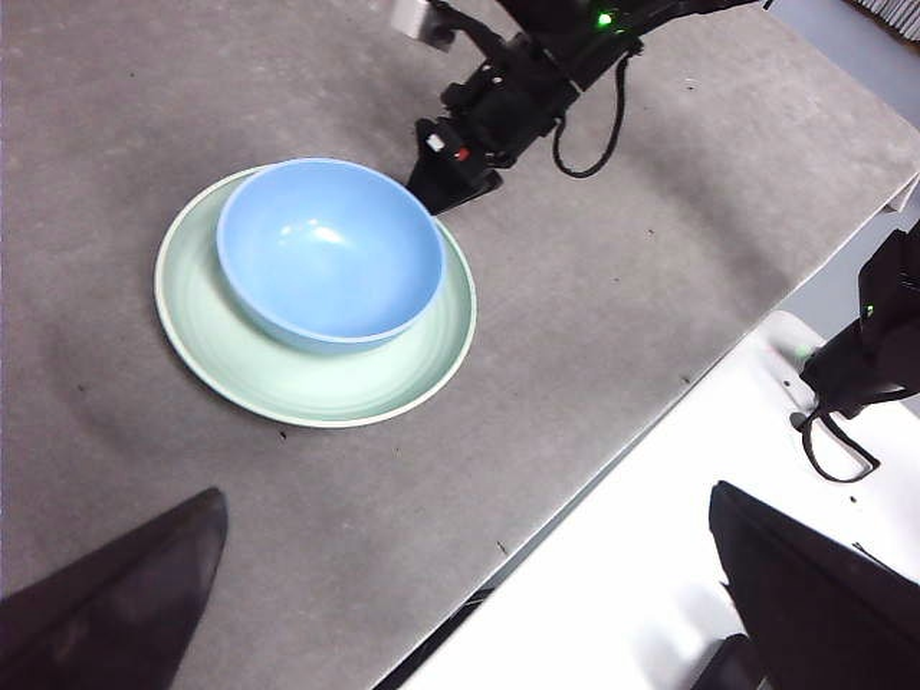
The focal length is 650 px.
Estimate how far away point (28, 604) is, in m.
0.082
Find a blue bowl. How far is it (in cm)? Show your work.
Pixel: (331, 255)
Edges: (253, 177), (404, 329)
Size in the image = √((404 - 253)² + (329 - 177)²) = 214 px
Real size ≈ 14.6 cm
Depth = focal length · real size / size in the image = 650 · 14.6 / 214 = 44.3 cm
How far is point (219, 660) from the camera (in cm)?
34.8
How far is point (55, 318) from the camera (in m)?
0.422
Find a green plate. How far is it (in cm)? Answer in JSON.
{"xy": [292, 387], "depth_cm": 43.7}
